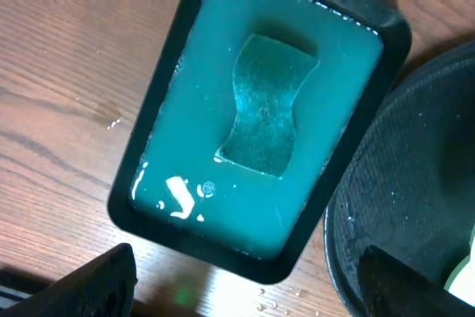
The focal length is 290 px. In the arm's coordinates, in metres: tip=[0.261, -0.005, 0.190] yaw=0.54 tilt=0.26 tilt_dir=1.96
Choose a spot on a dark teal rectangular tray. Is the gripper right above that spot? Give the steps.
Dark teal rectangular tray: pixel (167, 142)
Spot straight below the gripper: (239, 159)
Gap right in the image ≈ -0.071 m
Gap up in the image ≈ 0.012 m
Image right, in the arm's axes = (cos(yaw), sin(yaw)) = (cos(0.54), sin(0.54)) = (0.858, 0.514)
Image up, in the arm's axes = (-sin(yaw), cos(yaw)) = (-0.514, 0.858)
Move = gap right × image right + gap up × image up = -0.071 × (0.858, 0.514) + 0.012 × (-0.514, 0.858) = (-0.067, -0.026) m
Goal = tip + move = (0.261, -0.005) + (-0.067, -0.026) = (0.194, -0.031) m
Distance to move = √((-0.067)² + (-0.026)²) = 0.072 m
Lined up (within 0.02 m)? 0.072 ≥ 0.02, so no
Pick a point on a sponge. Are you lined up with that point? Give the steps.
Sponge: pixel (267, 106)
Spot straight below the gripper: (239, 159)
Gap right in the image ≈ 0.025 m
Gap up in the image ≈ 0.048 m
Image right, in the arm's axes = (cos(yaw), sin(yaw)) = (cos(0.54), sin(0.54)) = (0.858, 0.514)
Image up, in the arm's axes = (-sin(yaw), cos(yaw)) = (-0.514, 0.858)
Move = gap right × image right + gap up × image up = 0.025 × (0.858, 0.514) + 0.048 × (-0.514, 0.858) = (-0.003, 0.054) m
Goal = tip + move = (0.261, -0.005) + (-0.003, 0.054) = (0.258, 0.049) m
Distance to move = √((-0.003)² + 0.054²) = 0.054 m
Lined up (within 0.02 m)? 0.054 ≥ 0.02, so no
